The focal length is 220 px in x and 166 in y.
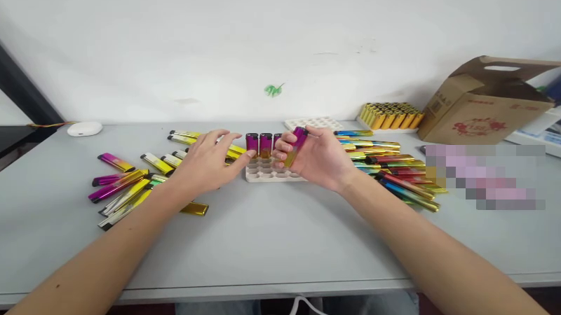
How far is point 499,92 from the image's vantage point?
1.483ft

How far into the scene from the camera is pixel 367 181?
0.291m

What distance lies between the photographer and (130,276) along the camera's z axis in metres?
0.243

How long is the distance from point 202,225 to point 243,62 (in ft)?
1.259

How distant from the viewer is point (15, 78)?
1.171 ft

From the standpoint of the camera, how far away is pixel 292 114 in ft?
1.743

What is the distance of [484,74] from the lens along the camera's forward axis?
1.417ft

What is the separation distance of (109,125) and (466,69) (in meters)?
0.774

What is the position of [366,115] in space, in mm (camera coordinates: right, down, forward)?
(198, -133, 528)

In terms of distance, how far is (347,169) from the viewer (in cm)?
28.7

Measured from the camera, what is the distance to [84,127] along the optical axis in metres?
0.432

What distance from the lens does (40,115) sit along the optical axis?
0.428 metres

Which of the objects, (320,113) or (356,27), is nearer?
(356,27)

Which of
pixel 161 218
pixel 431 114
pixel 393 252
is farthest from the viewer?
pixel 431 114

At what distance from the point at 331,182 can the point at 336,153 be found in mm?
52

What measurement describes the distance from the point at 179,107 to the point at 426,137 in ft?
1.798

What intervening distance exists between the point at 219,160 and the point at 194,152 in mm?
39

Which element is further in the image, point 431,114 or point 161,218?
point 431,114

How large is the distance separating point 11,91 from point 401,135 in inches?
32.23

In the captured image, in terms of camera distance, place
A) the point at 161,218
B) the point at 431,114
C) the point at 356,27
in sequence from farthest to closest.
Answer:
1. the point at 431,114
2. the point at 356,27
3. the point at 161,218

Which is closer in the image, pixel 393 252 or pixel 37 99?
pixel 393 252

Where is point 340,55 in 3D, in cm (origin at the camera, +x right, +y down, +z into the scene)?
(11.9, -26.7, 41.9)

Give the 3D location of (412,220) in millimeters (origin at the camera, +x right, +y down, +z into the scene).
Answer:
(140, 86, 276)
